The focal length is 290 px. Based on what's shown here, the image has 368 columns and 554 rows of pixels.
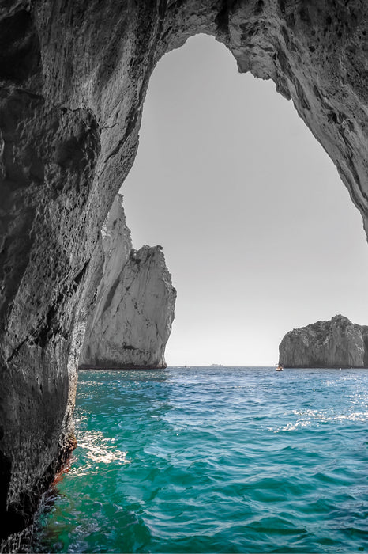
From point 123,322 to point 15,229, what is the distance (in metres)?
54.3

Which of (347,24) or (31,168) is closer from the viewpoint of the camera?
(31,168)

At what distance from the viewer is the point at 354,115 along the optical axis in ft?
19.9

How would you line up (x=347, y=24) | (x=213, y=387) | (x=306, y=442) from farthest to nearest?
(x=213, y=387) → (x=306, y=442) → (x=347, y=24)

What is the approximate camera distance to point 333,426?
9.08 meters

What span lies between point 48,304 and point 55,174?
76.6 inches

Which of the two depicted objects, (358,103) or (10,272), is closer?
(10,272)

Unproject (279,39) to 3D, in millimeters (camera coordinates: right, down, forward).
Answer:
(2597, -6402, 7797)

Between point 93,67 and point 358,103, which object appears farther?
point 358,103

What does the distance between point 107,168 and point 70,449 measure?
20.6 feet

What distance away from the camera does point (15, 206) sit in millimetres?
3525

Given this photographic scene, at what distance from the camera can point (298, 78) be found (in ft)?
25.7

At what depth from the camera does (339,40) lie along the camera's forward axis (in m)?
5.30

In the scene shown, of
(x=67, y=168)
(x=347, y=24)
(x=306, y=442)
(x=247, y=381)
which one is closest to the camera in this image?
(x=67, y=168)

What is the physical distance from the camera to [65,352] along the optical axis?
5.70 meters

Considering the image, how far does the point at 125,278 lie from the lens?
58.2 m

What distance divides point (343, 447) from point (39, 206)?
8.32 meters

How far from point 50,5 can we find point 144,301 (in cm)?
5615

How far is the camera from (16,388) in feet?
12.0

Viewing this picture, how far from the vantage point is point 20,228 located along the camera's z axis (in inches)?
141

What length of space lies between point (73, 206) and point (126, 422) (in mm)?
8045

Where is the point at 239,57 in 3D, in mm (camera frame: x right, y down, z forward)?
(1901, -7483, 9836)

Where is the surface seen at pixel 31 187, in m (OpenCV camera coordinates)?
(-1.93, -1.12, 3.64)
